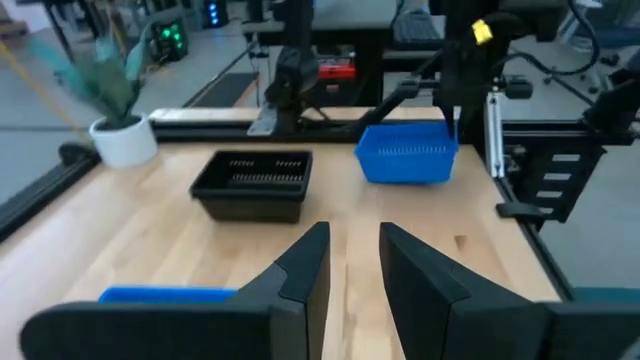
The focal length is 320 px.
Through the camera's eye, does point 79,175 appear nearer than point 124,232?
No

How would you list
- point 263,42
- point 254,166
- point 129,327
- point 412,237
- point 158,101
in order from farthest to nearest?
point 158,101 > point 263,42 > point 254,166 > point 412,237 > point 129,327

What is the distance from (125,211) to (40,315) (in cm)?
55.0

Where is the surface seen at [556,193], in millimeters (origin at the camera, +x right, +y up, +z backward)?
(482, -20, -660)

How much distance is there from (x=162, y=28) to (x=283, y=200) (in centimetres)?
515.4

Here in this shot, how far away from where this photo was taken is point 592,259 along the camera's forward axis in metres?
1.39

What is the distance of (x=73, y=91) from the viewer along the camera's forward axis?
534 mm

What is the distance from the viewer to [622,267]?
53.11 inches

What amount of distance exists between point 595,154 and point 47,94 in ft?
15.77

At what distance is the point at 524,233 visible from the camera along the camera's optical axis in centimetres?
43.6

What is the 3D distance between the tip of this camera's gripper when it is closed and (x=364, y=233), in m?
0.34

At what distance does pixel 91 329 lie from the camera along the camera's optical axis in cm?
3.5

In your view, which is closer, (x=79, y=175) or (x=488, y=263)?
(x=488, y=263)

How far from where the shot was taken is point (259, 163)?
525 millimetres

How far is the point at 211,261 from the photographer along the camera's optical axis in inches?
16.40

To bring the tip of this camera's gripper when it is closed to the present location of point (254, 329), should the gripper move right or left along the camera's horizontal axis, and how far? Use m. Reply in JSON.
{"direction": "left", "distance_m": 0.018}

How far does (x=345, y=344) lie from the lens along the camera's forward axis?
0.32 metres

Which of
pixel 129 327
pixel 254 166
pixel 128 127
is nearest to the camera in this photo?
pixel 129 327

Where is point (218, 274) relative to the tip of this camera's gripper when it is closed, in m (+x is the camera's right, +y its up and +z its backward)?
(-0.139, -0.093, -0.290)

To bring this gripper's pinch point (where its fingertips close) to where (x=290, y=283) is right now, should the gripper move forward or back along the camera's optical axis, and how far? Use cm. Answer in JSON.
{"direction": "back", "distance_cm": 4.5}

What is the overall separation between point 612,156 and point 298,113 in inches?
93.27

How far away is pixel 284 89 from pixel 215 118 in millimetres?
263

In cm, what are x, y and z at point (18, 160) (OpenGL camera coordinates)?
(-233.2, 17.7, -245.7)

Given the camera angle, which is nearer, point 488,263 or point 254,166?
point 488,263

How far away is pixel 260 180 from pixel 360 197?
166 mm

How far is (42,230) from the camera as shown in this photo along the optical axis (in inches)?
18.85

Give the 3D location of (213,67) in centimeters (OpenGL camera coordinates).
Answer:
(-143.9, 153.3, -425.8)
